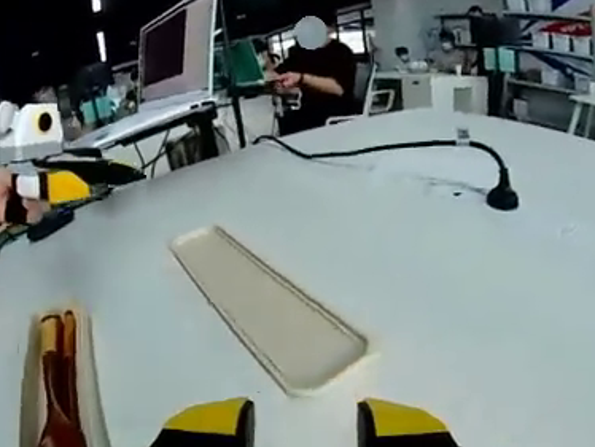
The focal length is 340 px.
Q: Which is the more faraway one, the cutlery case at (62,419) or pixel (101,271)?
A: Pixel (101,271)
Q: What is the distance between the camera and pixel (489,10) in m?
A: 3.6 m
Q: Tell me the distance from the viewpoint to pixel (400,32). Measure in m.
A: 4.7 m
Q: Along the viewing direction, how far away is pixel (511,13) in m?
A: 3.3 m
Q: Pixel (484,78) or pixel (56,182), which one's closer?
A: Pixel (56,182)
